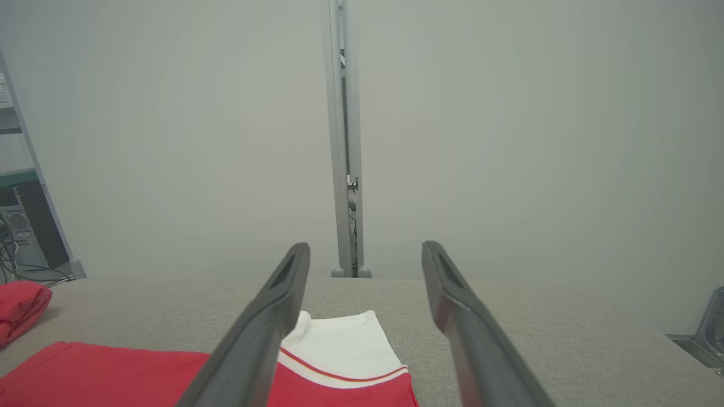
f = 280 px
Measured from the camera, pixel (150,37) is 63.8 centimeters away.
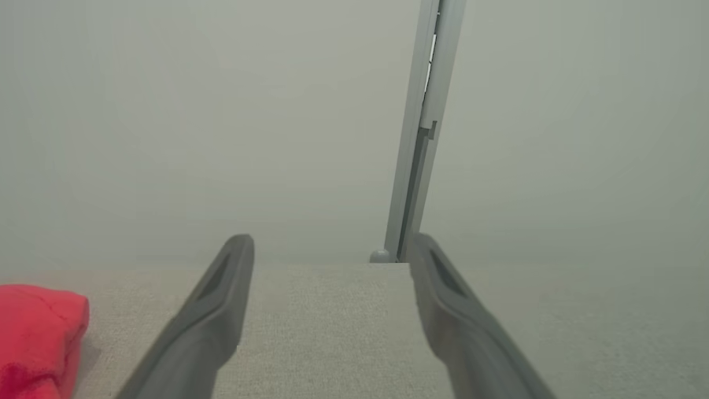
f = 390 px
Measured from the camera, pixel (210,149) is 64.1 centimeters away.
